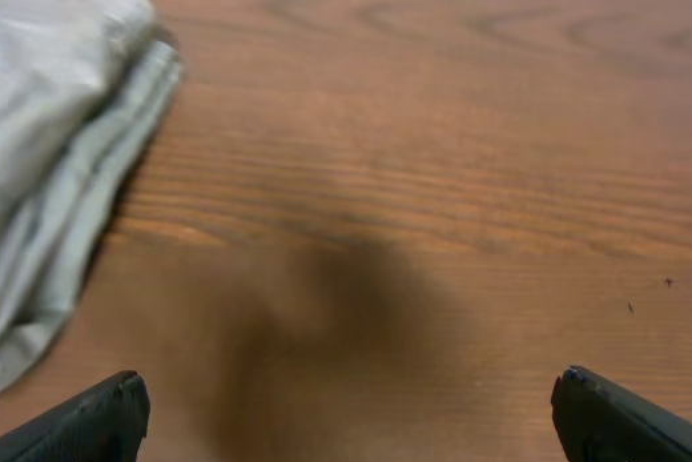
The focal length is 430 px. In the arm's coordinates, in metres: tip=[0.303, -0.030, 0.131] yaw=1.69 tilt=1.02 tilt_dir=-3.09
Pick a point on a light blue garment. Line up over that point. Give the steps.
Light blue garment: at (39, 116)
Going straight down, the gripper lands at: (318, 454)
Offset right in the image ≈ -0.159 m
Offset up in the image ≈ 0.153 m
Image right, in the arm's axes = (cos(yaw), sin(yaw)) = (cos(1.69), sin(1.69)) = (-0.119, 0.993)
Image up, in the arm's axes = (-sin(yaw), cos(yaw)) = (-0.993, -0.119)
Move = offset right · image right + offset up · image up = -0.159 · (-0.119, 0.993) + 0.153 · (-0.993, -0.119) = (-0.133, -0.176) m
New position = tip + move = (0.303, -0.030) + (-0.133, -0.176) = (0.170, -0.206) m
Length of the move = √((-0.133)² + (-0.176)²) = 0.221 m
Lined up to begin with (within 0.02 m)? 0.221 ≥ 0.02, so no
